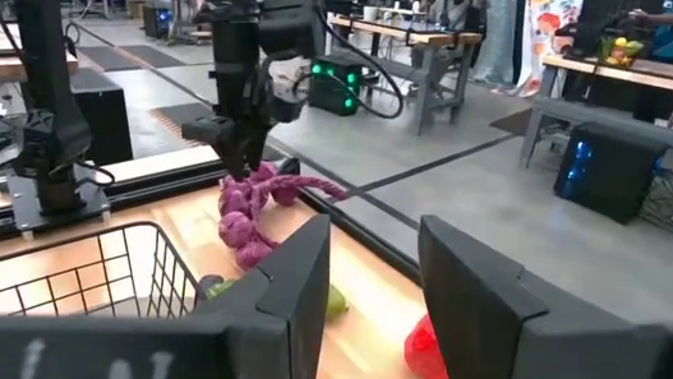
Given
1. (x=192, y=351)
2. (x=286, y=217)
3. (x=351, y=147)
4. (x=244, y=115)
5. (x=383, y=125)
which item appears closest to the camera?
(x=192, y=351)

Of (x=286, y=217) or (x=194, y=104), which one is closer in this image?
(x=286, y=217)

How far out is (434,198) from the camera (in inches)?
110.72

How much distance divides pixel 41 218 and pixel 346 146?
2980 mm

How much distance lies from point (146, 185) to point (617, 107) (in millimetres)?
3444

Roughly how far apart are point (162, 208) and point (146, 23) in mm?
6878

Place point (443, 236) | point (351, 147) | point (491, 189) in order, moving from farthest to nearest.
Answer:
point (351, 147)
point (491, 189)
point (443, 236)

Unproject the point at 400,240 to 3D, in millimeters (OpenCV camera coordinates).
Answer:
(358, 284, 2312)

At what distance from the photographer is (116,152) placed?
2391mm

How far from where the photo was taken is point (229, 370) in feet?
0.126

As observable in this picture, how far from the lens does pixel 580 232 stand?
257.5cm

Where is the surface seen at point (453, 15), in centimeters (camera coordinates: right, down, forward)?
(108.2, -160.3, 368.4)

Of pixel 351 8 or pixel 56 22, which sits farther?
pixel 351 8

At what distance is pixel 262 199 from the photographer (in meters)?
0.704

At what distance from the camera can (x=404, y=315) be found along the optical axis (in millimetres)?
542

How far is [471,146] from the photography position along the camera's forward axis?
3.809m

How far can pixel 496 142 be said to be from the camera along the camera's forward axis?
12.945ft

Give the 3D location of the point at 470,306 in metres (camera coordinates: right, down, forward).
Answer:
(0.025, 0.021, 0.076)

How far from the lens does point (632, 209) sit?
8.994 feet

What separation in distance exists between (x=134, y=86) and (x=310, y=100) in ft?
6.211

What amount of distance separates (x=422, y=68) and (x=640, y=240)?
217.1 centimetres

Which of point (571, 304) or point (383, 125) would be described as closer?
point (571, 304)

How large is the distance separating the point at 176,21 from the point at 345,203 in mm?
5312
